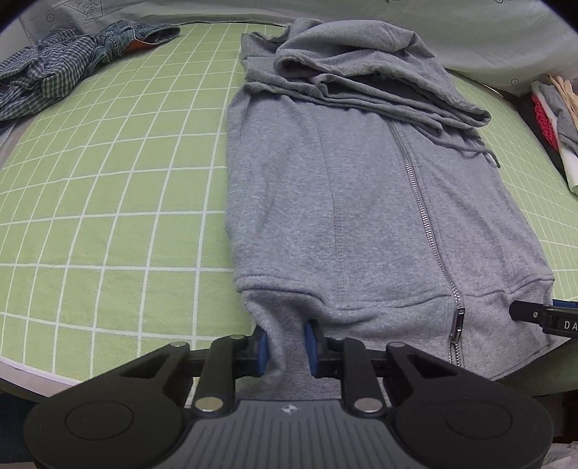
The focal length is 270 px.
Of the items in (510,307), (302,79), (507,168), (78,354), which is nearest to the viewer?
(78,354)

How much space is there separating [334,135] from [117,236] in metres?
0.215

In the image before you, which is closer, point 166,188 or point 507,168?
point 166,188

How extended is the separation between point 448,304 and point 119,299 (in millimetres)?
238

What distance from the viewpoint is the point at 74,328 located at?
5.77 inches

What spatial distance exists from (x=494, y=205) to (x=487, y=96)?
0.511 m

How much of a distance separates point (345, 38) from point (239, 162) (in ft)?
0.806

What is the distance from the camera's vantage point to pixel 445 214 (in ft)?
0.746

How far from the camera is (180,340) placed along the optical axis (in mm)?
159

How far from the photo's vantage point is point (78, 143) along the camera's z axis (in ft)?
0.703

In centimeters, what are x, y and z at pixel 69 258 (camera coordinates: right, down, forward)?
(-17.6, -0.5, 16.6)

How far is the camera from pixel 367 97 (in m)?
0.269

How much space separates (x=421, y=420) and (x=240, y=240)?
13.2cm

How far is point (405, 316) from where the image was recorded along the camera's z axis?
0.560 ft

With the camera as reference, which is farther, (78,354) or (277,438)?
(78,354)

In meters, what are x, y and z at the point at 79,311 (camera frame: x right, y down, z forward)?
(-0.153, 0.034, 0.153)

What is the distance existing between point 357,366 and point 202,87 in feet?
1.108

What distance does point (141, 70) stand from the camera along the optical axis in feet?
0.933

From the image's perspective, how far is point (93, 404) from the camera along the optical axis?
0.163ft

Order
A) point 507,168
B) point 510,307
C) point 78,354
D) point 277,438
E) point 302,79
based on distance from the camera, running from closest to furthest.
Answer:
point 277,438, point 78,354, point 510,307, point 302,79, point 507,168

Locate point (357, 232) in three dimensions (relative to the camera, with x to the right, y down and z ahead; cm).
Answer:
(5.1, -2.3, 19.6)

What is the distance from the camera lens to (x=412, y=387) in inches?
2.54

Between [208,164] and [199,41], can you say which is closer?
[208,164]
